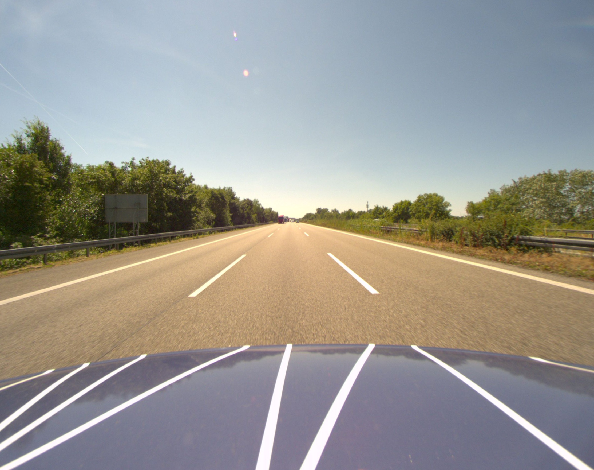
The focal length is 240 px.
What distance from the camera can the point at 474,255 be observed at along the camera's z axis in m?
9.65

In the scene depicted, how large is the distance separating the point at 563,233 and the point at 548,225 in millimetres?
1686

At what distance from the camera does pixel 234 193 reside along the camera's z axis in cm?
5835

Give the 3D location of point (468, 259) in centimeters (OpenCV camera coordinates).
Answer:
(635, 87, 929)

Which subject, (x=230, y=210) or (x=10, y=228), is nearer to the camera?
(x=10, y=228)

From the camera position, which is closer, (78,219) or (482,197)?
(78,219)

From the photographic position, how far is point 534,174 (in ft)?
126

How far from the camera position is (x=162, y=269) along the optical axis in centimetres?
857

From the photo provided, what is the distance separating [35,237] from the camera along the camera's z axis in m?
11.9

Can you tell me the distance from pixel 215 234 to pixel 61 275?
73.1 feet

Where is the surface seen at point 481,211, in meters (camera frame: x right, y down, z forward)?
(31.07, -4.06, 41.97)

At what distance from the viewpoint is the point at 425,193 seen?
60450mm

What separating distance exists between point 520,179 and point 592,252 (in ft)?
150

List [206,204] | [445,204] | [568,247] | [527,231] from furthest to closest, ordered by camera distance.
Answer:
[445,204] > [206,204] > [527,231] > [568,247]

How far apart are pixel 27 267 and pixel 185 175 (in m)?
23.3

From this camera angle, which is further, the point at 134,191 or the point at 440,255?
the point at 134,191

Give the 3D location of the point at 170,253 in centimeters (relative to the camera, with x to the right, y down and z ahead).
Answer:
(-676, 99, 1282)

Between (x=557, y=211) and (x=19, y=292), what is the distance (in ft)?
167

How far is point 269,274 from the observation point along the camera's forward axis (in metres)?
7.47

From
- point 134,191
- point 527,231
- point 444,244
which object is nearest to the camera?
point 527,231

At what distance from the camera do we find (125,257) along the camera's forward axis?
39.2 ft

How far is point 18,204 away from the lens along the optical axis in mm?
11404

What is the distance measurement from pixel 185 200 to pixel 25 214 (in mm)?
16365
